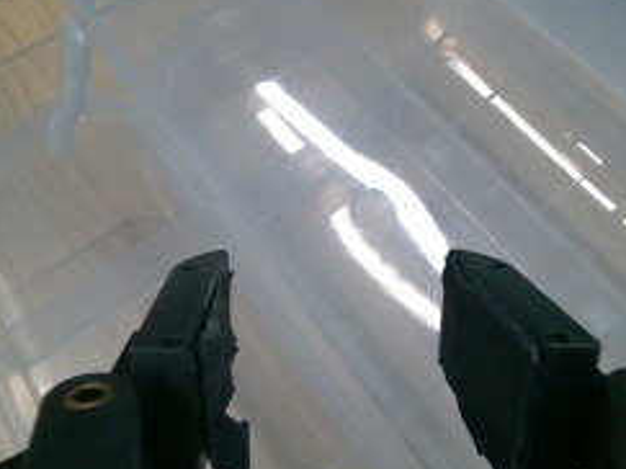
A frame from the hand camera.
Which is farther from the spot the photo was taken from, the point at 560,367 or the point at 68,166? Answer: point at 68,166
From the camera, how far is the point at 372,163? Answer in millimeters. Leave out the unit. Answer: 358
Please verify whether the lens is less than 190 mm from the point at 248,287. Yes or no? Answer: no
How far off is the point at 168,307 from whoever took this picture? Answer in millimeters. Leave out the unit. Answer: 81
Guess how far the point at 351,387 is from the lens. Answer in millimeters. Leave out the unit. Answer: 294
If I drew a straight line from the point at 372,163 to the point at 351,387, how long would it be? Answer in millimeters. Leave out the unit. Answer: 142
